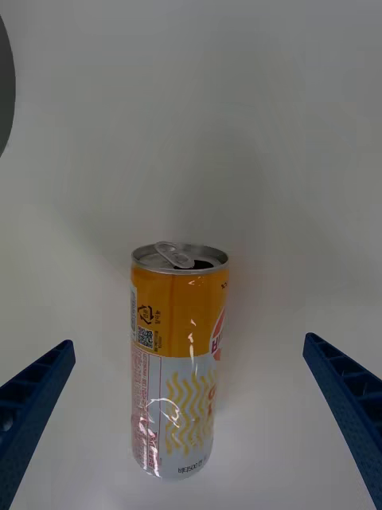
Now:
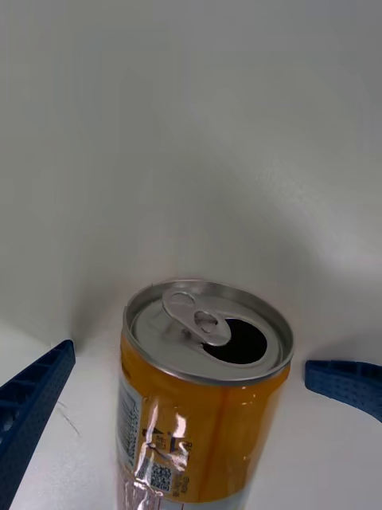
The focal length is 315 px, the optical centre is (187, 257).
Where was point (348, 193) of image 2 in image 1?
[266, 181]
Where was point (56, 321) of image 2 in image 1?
[106, 277]
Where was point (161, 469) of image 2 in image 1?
[147, 332]
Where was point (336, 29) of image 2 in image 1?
[243, 93]
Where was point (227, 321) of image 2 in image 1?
[194, 260]
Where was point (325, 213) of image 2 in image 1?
[255, 194]
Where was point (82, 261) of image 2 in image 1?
[120, 236]
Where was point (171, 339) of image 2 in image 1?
[156, 264]
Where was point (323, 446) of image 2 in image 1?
[284, 371]
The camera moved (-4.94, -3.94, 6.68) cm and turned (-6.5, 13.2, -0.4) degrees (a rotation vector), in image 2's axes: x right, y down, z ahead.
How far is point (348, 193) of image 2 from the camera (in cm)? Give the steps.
In image 1: (266, 181)
Lens distortion: small
Corrected for the turn = (266, 181) rotated by (6.5, -13.2, 0.4) degrees = (194, 145)
Shift in x = 194 - 348 = -154 px
Pixels from centre = 194 - 187 = 7 px
Depth = (focal length · move right - pixels from centre · move ahead) / shift = (315 · (-4.94) - 7 · 6.68) / (-154) = (-1556.1 - 46.76) / (-154) = -1602.86 / (-154) = 10.4 cm
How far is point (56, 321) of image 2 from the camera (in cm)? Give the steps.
In image 1: (106, 277)
Lens distortion: small
Corrected for the turn = (106, 277) rotated by (6.5, -13.2, 0.4) degrees = (22, 240)
Shift in y = 240 - 321 = -81 px
Pixels from centre = 240 - 257 = -17 px
Depth = (focal length · move down - pixels from centre · move ahead) / shift = (315 · (-3.94) - (-17) · 6.68) / (-81) = (-1241.1 - (-113.56)) / (-81) = -1127.54 / (-81) = 13.9 cm
